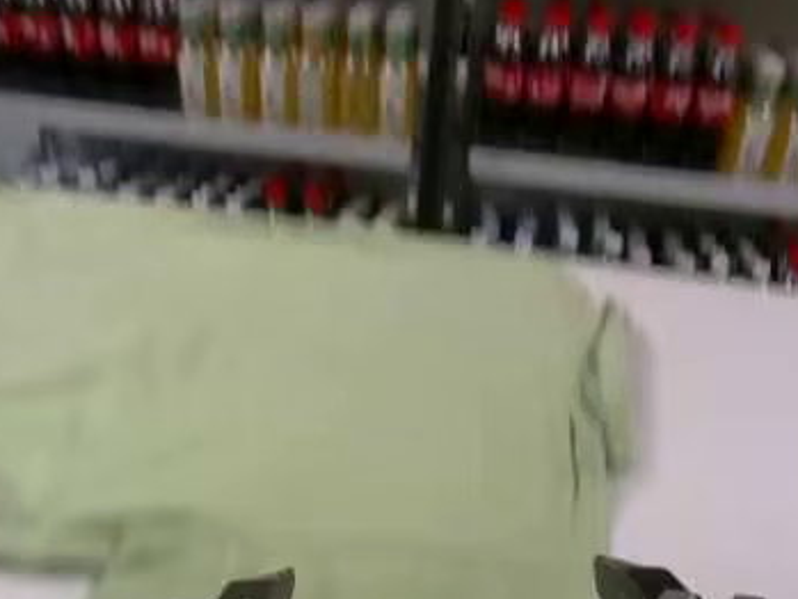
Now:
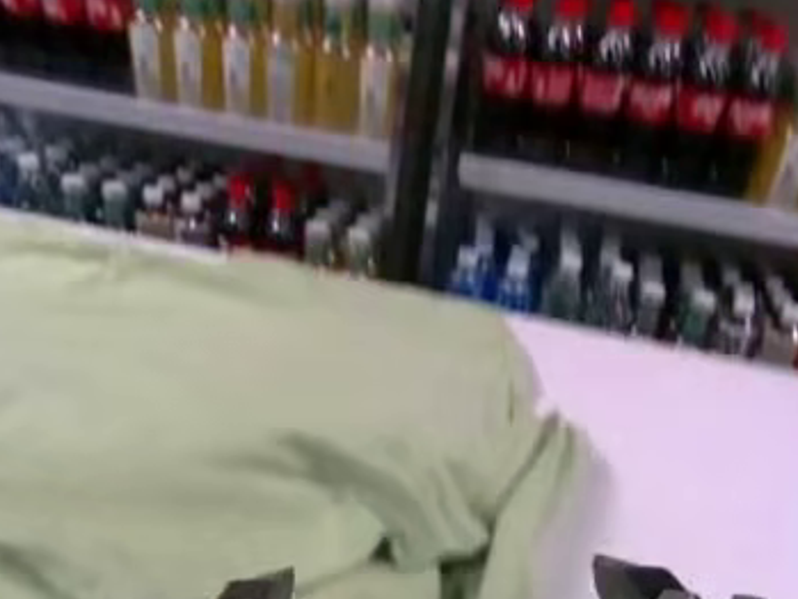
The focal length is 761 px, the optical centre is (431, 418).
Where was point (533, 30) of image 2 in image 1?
[527, 40]
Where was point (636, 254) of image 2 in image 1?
[625, 228]
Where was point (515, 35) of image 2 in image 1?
[511, 45]
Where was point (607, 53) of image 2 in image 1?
[590, 56]
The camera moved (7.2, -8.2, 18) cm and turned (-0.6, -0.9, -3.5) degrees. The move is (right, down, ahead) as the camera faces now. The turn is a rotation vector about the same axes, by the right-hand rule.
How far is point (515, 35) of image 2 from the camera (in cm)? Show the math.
Same point in image 1: (511, 45)
Lens distortion: small
Without the rotation = (511, 45) rotated by (0.6, 0.9, 3.5) degrees = (547, 40)
Parallax in x = 547 − 515 = 32 px
Pixels from centre = 547 − 431 = 116 px
Depth = (focal length × move right − pixels from centre × move ahead) ÷ parallax = (761 × 7.2 − 116 × 18) ÷ 32 = (5479.2 − 2088) ÷ 32 = 3391.2 ÷ 32 = 106.0 cm
